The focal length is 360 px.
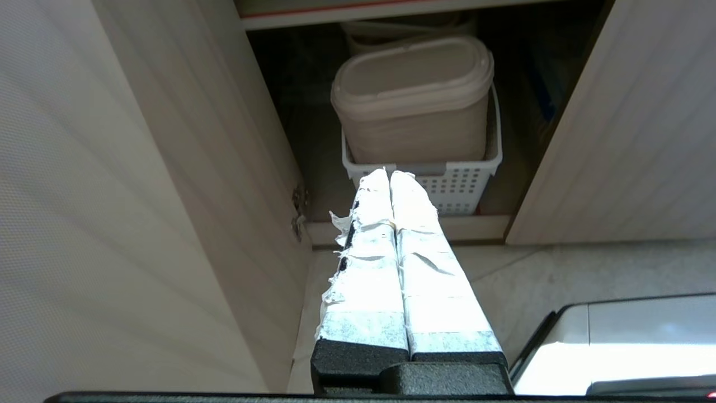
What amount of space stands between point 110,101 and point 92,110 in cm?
1.7

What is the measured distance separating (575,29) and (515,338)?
59.7 centimetres

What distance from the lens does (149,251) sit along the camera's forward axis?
0.299 meters

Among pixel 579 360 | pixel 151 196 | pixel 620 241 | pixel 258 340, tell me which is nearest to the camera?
pixel 151 196

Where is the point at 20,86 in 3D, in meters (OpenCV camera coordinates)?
(-0.191, -0.066, 0.202)

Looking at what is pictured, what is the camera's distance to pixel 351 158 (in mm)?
630

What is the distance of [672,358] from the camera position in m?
0.421

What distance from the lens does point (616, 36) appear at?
0.358 m

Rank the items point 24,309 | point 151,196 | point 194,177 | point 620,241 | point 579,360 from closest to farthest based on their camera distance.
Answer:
1. point 24,309
2. point 151,196
3. point 194,177
4. point 579,360
5. point 620,241

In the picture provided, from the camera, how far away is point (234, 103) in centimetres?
43.9

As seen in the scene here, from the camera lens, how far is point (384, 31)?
61.3cm

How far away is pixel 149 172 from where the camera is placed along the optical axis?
0.974ft

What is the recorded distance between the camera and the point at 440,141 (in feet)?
1.859

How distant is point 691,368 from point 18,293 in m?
0.630

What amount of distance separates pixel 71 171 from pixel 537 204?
0.615 metres

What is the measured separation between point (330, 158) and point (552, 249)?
1.746ft

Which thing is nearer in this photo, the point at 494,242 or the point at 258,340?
the point at 258,340

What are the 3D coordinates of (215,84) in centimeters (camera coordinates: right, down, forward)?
(-15.7, -13.1, 39.5)

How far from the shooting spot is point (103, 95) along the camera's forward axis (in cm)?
25.4

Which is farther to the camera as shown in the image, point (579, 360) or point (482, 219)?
point (482, 219)

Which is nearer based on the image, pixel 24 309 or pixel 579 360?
pixel 24 309

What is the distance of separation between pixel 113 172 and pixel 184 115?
0.099m

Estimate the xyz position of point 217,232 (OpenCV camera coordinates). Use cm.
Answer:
(-15.6, 3.1, 40.0)
